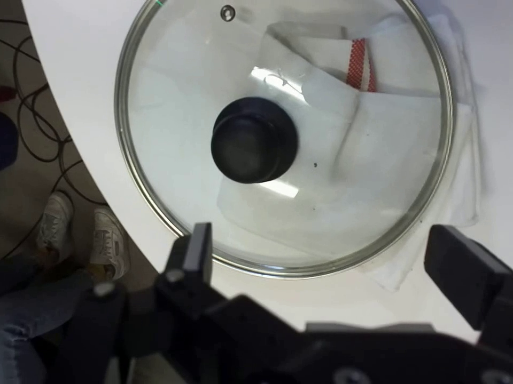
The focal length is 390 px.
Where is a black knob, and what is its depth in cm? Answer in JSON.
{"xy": [254, 143], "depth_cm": 24.4}
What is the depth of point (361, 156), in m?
0.27
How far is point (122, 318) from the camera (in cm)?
9.6
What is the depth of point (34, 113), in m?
1.24
